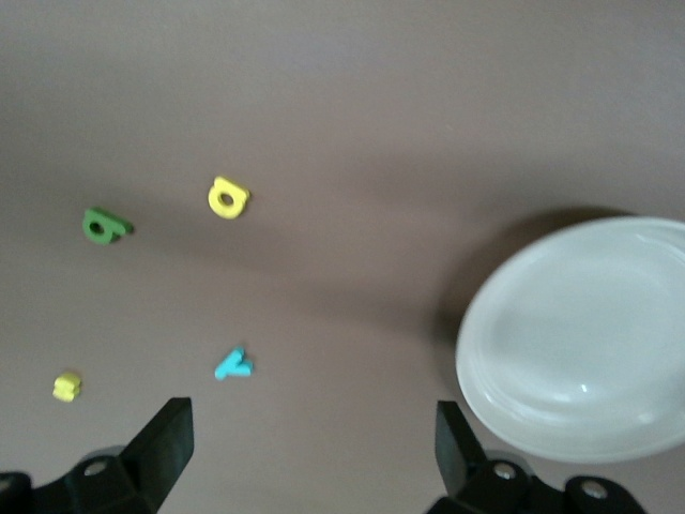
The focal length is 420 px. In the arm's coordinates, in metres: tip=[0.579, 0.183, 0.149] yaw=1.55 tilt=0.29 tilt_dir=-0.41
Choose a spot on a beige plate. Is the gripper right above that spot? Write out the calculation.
Beige plate: pixel (578, 344)
Where the gripper would land: (351, 263)
Offset right in the picture ≈ 0.169 m
Offset up in the picture ≈ -0.056 m
Picture right, in the arm's axes = (cos(yaw), sin(yaw)) = (cos(1.55), sin(1.55)) = (0.021, 1.000)
Picture up, in the arm's axes = (-sin(yaw), cos(yaw)) = (-1.000, 0.021)
Move = offset right × picture right + offset up × picture up = 0.169 × (0.021, 1.000) + (-0.056) × (-1.000, 0.021) = (0.060, 0.168) m
Goal = tip + move = (0.579, 0.183) + (0.060, 0.168) = (0.639, 0.351) m
Length of the move = √(0.060² + 0.168²) = 0.178 m
Lined up (within 0.02 m)? 0.178 ≥ 0.02, so no
